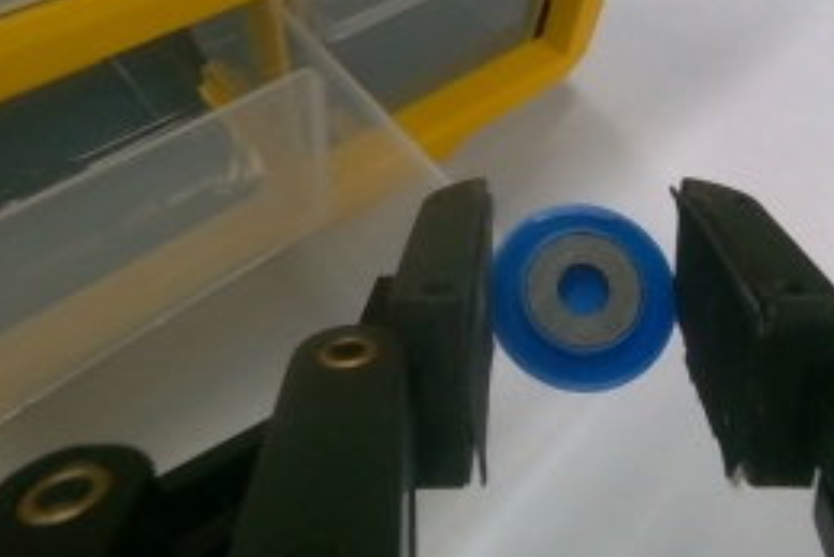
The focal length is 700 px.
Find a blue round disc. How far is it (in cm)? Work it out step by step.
Pixel: (581, 281)
Opposite edges: (584, 207), (584, 391)
Size in the image = 391 - 207 = 184 px
Real size ≈ 2.5 cm
Distance from the camera = focal length * real size / size in the image = 700 * 2.5 / 184 = 9.5 cm
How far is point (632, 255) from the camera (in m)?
0.094
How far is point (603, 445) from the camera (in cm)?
22.8
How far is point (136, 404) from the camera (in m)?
0.210
